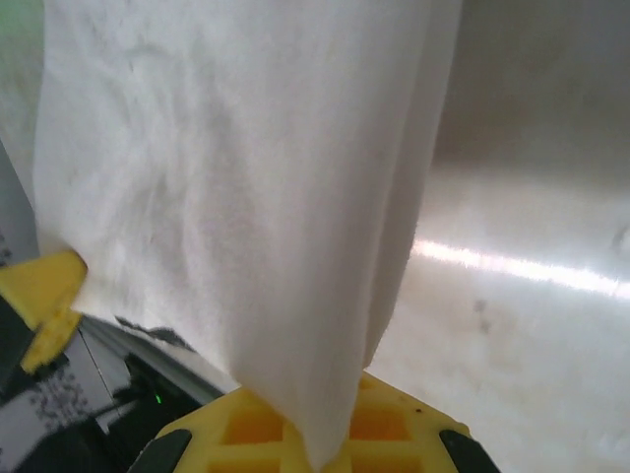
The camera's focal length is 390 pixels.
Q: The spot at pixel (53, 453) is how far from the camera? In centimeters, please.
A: 35.0 centimeters.
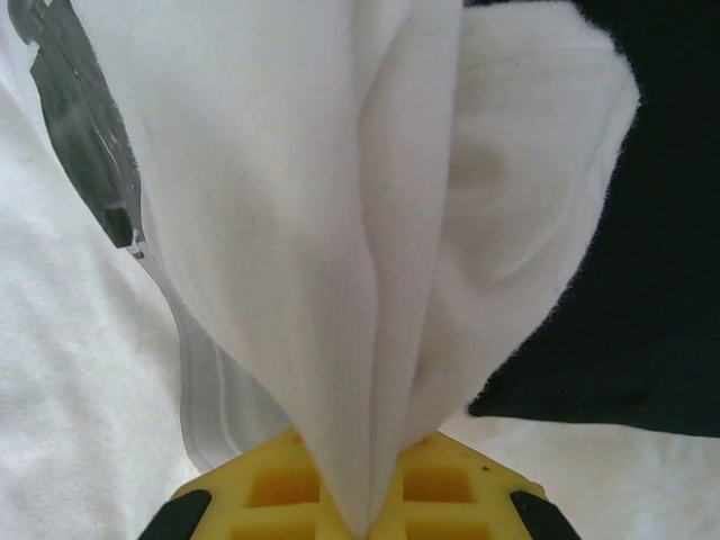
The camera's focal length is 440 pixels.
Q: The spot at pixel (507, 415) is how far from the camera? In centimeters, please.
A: 19.6 centimeters.
